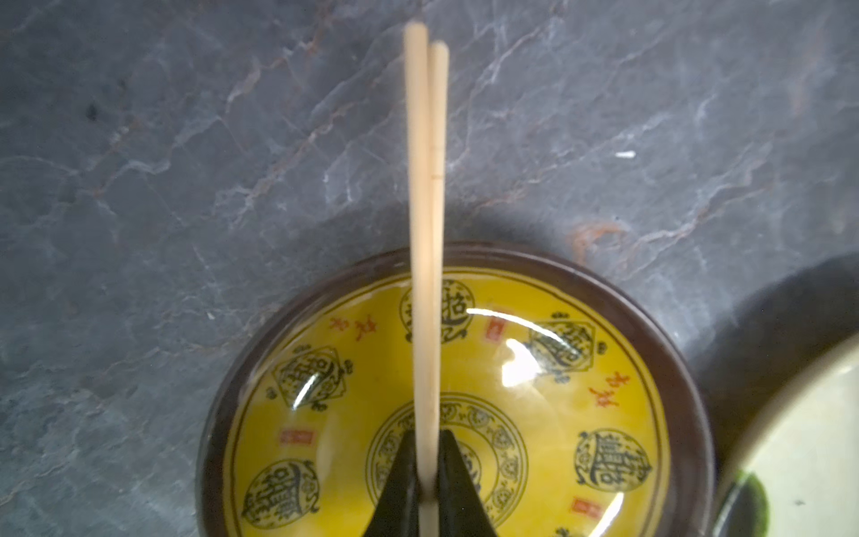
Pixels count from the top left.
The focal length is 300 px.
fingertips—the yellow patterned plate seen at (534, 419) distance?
Estimated at 3.6 centimetres.
